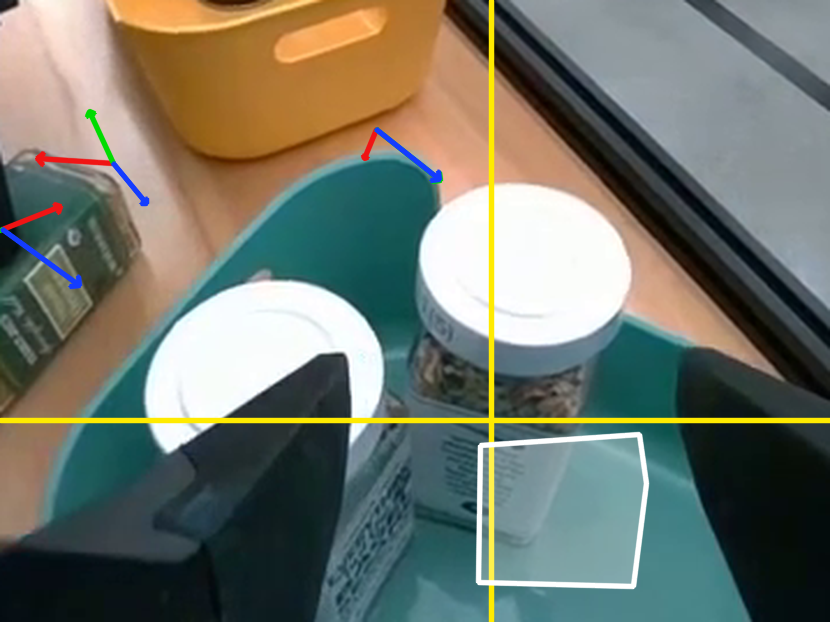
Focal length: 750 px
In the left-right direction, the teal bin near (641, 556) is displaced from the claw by 2 inches right.
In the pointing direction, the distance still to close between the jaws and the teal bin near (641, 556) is 3 inches.
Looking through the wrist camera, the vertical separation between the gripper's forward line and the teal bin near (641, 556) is 4 inches down.
